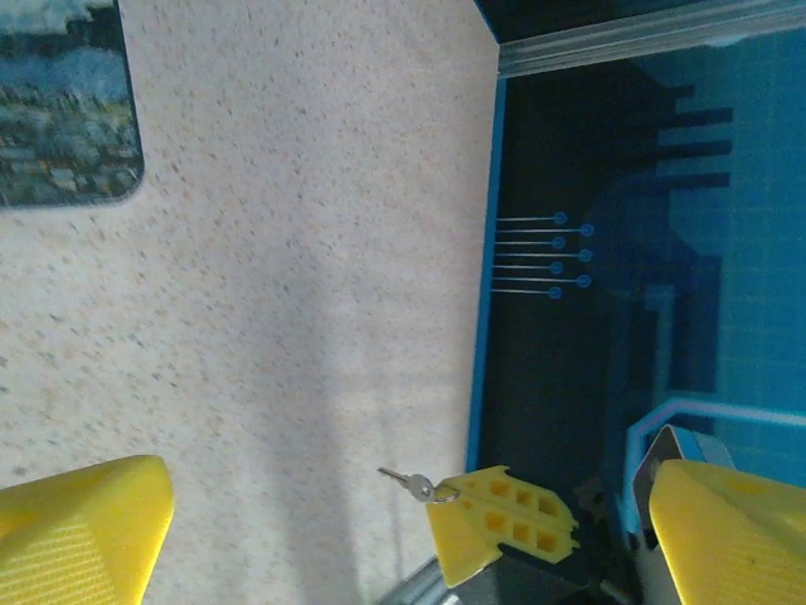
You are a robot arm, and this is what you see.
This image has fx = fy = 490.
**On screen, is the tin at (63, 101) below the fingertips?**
no

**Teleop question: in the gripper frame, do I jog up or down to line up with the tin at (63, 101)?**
up

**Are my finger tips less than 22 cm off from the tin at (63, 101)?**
yes

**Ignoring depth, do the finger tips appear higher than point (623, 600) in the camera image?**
yes

